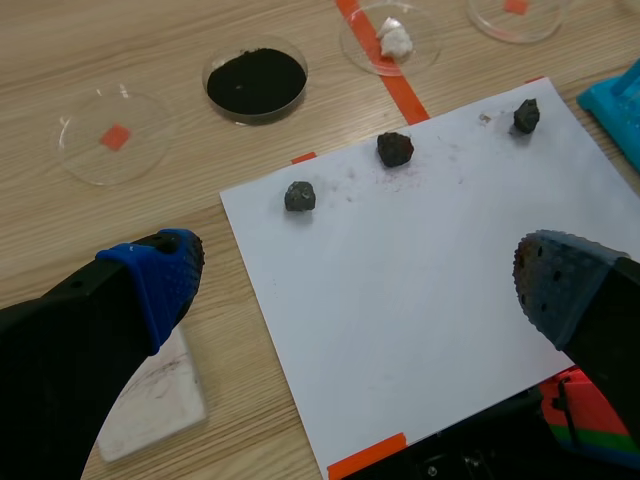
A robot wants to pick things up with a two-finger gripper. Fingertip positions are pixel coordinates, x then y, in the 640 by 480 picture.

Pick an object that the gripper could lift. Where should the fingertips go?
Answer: [[388, 189], [399, 120]]

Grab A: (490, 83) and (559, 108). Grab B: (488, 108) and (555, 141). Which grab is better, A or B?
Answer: B

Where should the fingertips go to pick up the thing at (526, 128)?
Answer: [[497, 122], [543, 122]]

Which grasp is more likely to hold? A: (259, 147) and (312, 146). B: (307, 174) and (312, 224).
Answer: B

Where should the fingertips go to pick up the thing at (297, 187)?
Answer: [[273, 199], [329, 199]]

